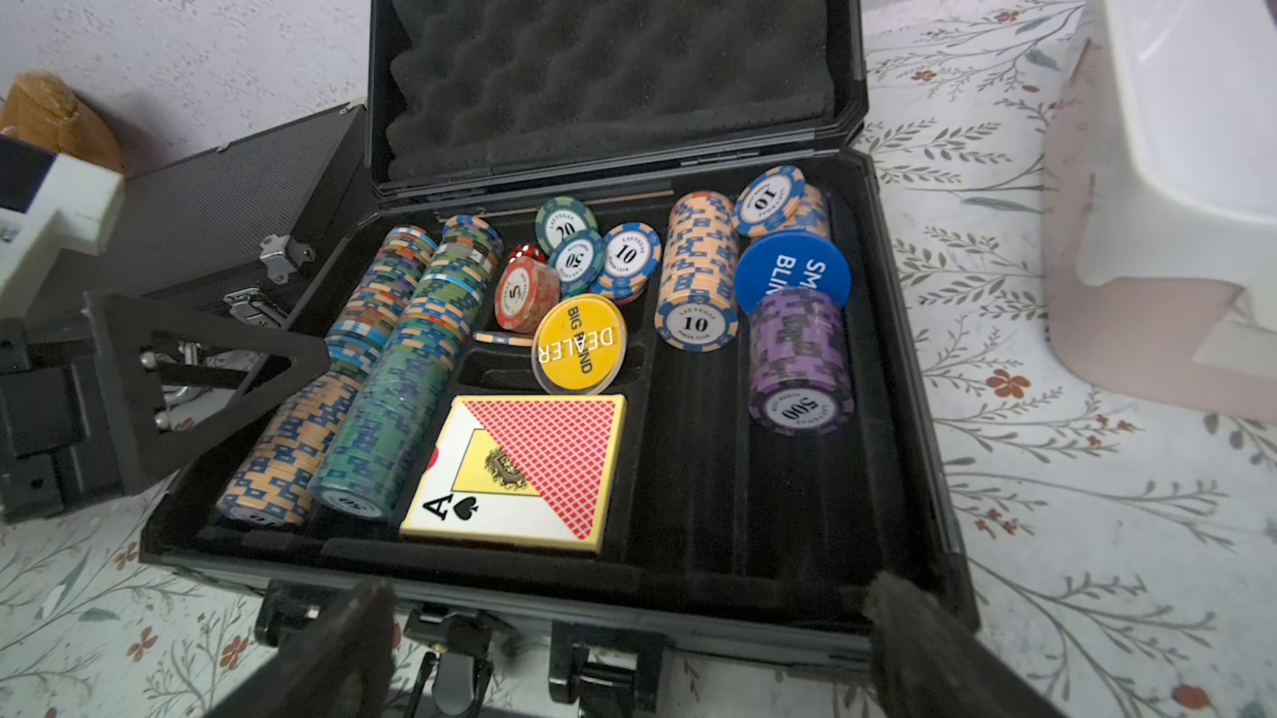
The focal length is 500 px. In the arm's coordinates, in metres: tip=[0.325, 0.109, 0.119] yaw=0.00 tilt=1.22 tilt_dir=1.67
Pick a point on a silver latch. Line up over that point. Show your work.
Silver latch: at (288, 254)
Spot straight below the gripper: (721, 705)
Offset right in the image: about -0.243 m
Offset up in the image: about 0.220 m
Image right, in the arm's axes = (cos(yaw), sin(yaw)) = (cos(0.00), sin(0.00)) = (1.000, 0.000)
Image up, in the arm's axes = (-sin(yaw), cos(yaw)) = (0.000, 1.000)
Move = offset right * image right + offset up * image up = -0.243 * (1.000, 0.000) + 0.220 * (0.000, 1.000) = (-0.243, 0.220) m
New position = tip + move = (0.325, 0.109) + (-0.243, 0.220) = (0.082, 0.329) m
Length of the move = sqrt((-0.243)^2 + 0.220^2) = 0.328 m
Lined up already (within 0.02 m)? 0.328 >= 0.02, so no
